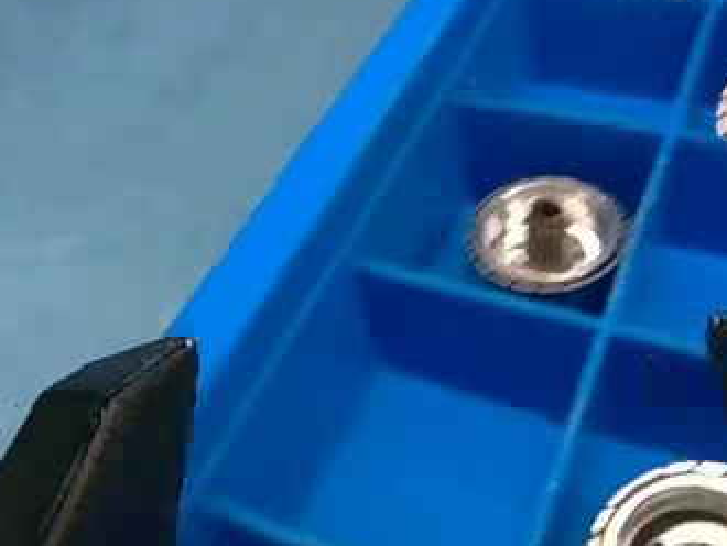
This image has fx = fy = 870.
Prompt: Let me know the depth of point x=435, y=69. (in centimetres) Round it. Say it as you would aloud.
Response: Twenty-one centimetres

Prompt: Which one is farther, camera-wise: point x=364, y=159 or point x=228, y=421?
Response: Point x=364, y=159

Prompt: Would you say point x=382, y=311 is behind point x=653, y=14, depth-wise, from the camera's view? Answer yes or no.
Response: No

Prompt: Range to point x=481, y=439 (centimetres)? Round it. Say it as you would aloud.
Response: Nineteen centimetres

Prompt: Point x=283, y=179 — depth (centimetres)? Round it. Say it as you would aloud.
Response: Nineteen centimetres

